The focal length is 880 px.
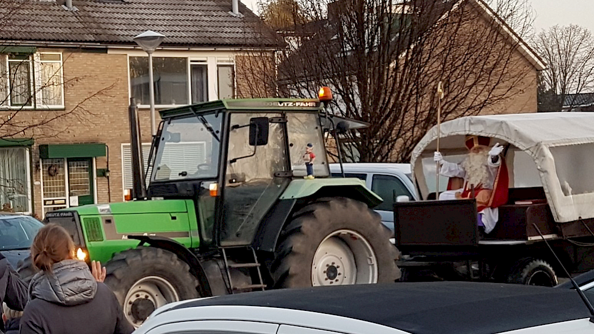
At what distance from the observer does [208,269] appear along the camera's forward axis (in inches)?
349

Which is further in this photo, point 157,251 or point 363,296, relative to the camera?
point 157,251

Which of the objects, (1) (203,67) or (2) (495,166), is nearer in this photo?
(2) (495,166)

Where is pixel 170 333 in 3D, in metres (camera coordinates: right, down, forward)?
(-0.42, 0.56, 2.96)

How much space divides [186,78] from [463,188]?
18171 millimetres

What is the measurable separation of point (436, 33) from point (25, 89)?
458 inches

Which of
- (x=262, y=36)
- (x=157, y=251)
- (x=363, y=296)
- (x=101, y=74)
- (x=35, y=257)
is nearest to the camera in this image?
(x=363, y=296)

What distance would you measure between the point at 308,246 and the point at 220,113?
1.67 m

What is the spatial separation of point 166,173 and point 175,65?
60.5 feet

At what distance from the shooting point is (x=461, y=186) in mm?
10992

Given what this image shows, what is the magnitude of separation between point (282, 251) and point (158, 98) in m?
19.0

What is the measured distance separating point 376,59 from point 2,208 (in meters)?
12.2

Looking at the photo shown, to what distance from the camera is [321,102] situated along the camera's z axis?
9.74 meters

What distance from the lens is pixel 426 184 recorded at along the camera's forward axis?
39.2ft

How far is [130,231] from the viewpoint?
8883 mm

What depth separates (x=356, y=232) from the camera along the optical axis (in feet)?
32.0

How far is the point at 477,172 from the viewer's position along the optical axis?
10594mm

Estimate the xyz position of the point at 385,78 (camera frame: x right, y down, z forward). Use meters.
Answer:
(1.87, -1.88, 18.66)

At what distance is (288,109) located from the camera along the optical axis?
956cm

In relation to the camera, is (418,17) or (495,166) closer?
(495,166)

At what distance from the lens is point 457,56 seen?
19031mm

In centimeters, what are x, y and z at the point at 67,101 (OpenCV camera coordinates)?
(-678, -195, 2614)

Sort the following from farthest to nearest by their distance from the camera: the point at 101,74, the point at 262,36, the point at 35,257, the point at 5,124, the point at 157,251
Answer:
the point at 101,74 > the point at 262,36 > the point at 5,124 > the point at 157,251 > the point at 35,257
